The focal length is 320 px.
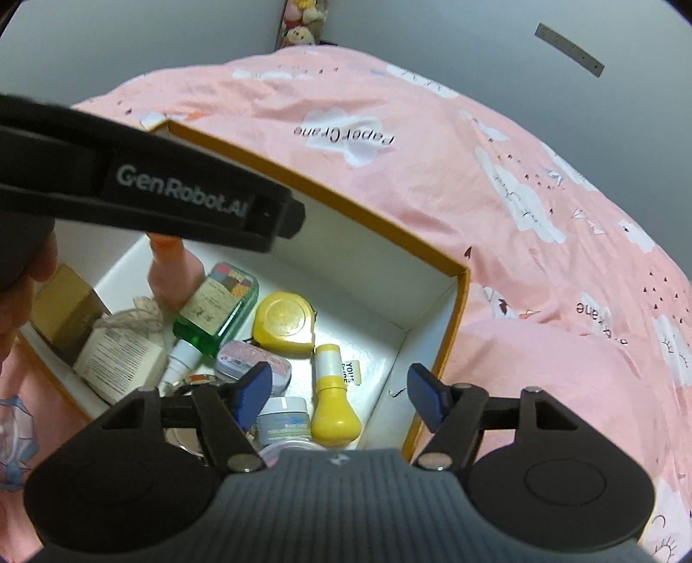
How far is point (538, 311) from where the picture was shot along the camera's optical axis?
361 millimetres

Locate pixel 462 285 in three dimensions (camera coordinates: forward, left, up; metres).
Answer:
(0.218, -0.085, 0.005)

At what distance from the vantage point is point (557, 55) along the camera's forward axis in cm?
106.2

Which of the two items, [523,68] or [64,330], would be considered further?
[523,68]

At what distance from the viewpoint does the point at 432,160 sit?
43.0 cm

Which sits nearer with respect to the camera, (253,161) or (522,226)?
(253,161)

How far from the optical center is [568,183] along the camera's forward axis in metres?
0.71

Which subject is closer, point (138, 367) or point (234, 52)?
point (138, 367)

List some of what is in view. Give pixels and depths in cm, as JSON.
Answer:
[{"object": "yellow bulb-shaped bottle", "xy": [331, 403], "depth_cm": 23.4}, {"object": "pale blue label", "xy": [283, 422], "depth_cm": 21.0}, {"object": "yellow round tape measure", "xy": [283, 323], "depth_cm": 26.7}, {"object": "patchwork label", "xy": [216, 310], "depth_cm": 24.2}, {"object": "white printed carton", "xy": [119, 357], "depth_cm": 20.6}, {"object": "gold box", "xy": [65, 310], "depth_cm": 18.2}]

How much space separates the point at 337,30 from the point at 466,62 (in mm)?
801

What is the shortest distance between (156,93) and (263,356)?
562 millimetres

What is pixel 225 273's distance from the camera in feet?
0.87

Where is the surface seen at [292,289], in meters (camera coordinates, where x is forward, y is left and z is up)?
(0.305, 0.046, 0.002)

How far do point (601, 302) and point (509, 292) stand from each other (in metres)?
0.26

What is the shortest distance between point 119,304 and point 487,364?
1.067 feet

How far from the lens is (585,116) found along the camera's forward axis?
118.8cm

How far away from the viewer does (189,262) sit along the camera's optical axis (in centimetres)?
23.7

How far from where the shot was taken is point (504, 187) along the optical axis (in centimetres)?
53.3
